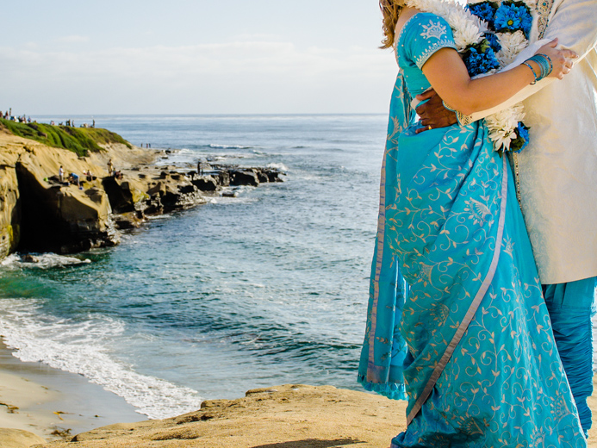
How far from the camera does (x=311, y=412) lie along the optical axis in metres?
6.17

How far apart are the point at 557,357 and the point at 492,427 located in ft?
1.41

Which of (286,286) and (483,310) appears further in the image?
(286,286)

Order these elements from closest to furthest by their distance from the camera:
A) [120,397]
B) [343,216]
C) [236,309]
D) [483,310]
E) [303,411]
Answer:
[483,310]
[303,411]
[120,397]
[236,309]
[343,216]

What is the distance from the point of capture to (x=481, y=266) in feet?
11.3

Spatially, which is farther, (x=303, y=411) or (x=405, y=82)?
(x=303, y=411)

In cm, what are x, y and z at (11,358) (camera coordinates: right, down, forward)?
(-546, 257, 1397)

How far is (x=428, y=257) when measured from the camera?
3516 mm

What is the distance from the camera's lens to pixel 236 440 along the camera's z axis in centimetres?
455

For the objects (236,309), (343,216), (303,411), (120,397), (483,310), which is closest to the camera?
(483,310)

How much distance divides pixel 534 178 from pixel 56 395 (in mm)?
10290

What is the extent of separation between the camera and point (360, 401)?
22.6 ft

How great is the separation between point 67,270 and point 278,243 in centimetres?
828

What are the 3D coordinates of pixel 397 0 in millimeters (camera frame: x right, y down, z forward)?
(426, -1011, 3509)

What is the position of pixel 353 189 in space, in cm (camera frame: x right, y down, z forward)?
(314, -227, 4892)

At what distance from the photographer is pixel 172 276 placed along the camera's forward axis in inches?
879

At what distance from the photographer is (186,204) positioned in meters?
39.2

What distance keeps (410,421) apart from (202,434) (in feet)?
5.79

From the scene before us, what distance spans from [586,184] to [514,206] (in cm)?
31

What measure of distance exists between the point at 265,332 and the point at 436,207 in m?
13.3

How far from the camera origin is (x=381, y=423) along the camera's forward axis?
5.49 m

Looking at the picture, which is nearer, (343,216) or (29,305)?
(29,305)

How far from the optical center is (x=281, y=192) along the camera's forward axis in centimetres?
4655
